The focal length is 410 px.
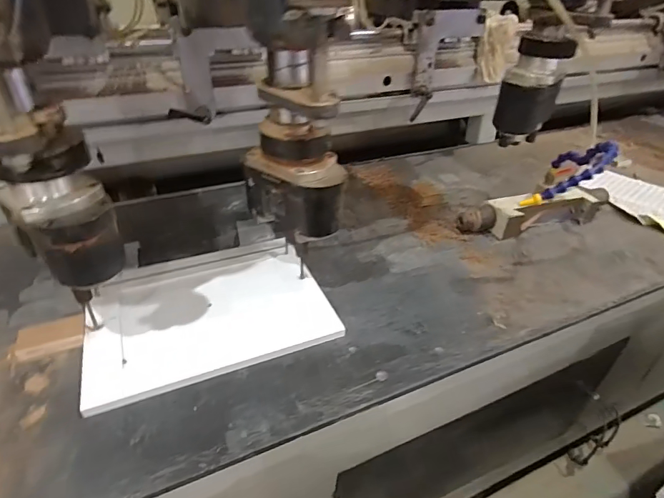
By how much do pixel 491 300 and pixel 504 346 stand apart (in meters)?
0.088

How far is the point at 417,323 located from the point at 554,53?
45.9 centimetres

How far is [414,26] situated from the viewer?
31.60 inches

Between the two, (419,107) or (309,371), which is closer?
(309,371)

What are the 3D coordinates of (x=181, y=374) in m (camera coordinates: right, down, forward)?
(-0.165, 0.138, 0.452)

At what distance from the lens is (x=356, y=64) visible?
32.40 inches

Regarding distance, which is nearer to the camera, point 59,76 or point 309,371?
point 309,371

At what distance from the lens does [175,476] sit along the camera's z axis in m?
0.368

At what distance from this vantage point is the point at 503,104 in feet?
2.213

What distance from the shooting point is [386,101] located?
2.858 ft

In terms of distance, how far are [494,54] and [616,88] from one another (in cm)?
47.5

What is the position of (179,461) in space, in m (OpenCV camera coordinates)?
(-0.140, 0.195, 0.377)

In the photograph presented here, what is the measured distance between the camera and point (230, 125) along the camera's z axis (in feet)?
2.360

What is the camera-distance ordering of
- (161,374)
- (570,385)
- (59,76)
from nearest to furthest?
(161,374), (59,76), (570,385)

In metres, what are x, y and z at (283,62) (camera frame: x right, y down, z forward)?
(-0.051, -0.195, 0.430)

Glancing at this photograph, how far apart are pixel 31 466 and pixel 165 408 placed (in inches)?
4.59

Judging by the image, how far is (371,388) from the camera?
449mm

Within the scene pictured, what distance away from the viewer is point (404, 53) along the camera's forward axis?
0.819 m

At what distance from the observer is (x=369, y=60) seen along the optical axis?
820mm

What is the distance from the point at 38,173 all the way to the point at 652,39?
146.0 cm

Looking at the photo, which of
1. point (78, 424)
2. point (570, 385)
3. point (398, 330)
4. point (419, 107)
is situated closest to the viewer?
point (78, 424)

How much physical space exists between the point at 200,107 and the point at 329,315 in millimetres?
417

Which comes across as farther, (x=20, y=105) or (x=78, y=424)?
(x=78, y=424)
